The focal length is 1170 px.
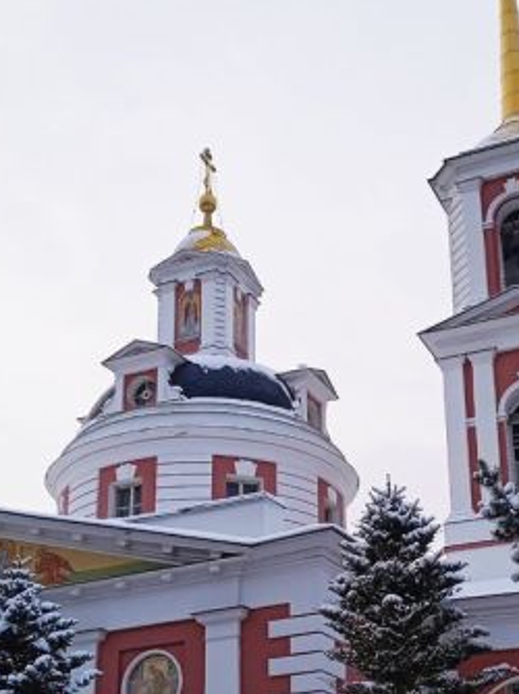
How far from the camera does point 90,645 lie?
20790 mm

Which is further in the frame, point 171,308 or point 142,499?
point 171,308

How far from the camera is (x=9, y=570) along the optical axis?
55.7 ft

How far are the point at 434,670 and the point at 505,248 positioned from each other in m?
11.3

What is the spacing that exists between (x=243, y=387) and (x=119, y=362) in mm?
3066

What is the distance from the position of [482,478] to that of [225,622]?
31.4ft

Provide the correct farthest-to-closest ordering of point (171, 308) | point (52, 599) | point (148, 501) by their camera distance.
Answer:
point (171, 308), point (148, 501), point (52, 599)

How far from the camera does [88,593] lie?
21.3m

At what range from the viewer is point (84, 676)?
16686mm

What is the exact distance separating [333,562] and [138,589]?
377 centimetres

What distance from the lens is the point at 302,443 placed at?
27.9m

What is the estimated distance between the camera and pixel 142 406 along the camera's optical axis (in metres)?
28.3

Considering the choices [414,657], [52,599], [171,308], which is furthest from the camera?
[171,308]

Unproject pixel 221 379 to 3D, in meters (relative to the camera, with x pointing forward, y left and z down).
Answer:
(28.87, 0.93, 0.80)

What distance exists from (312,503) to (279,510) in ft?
14.4

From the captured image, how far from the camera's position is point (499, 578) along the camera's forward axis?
67.1 ft

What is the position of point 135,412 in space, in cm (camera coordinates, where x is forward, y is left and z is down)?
(2743, 285, 153)

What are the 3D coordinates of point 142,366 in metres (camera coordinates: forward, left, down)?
(28.68, 2.81, 0.50)

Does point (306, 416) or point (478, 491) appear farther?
point (306, 416)

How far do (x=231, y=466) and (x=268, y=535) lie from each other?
5242mm

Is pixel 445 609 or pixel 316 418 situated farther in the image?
pixel 316 418

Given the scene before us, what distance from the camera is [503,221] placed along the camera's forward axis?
24.9m

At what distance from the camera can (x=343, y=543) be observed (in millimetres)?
18040
